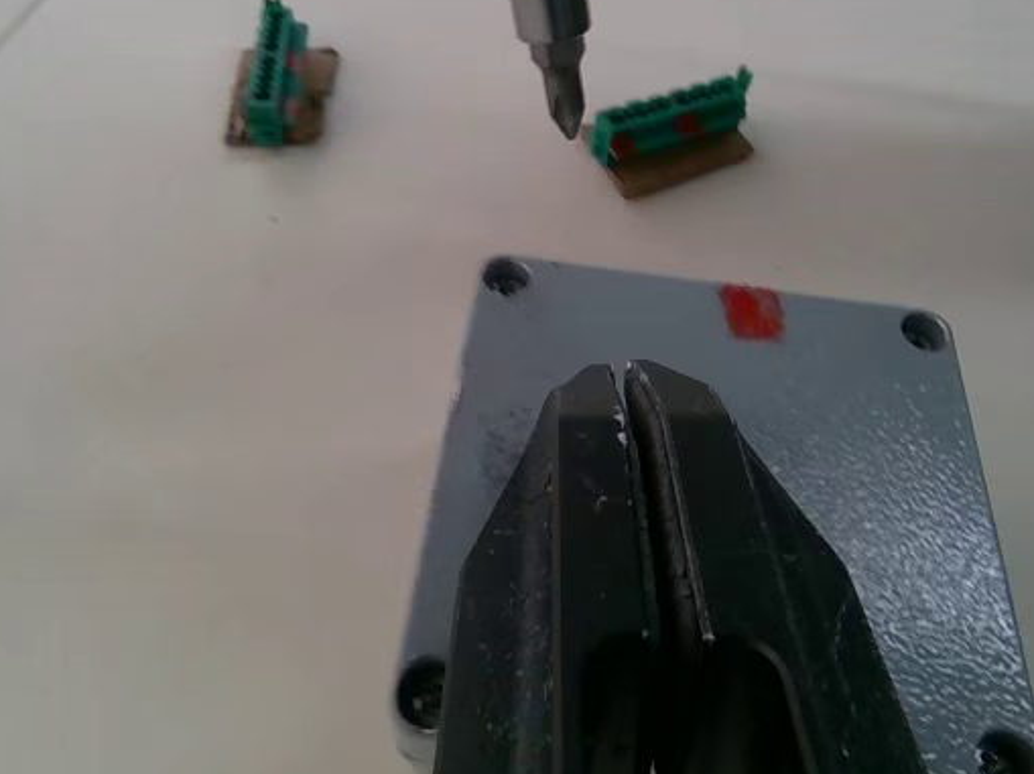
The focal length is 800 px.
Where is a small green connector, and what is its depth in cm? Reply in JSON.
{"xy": [649, 124], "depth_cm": 18.9}
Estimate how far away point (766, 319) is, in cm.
11.1
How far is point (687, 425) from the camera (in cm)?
8.2
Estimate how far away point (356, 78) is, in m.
0.21
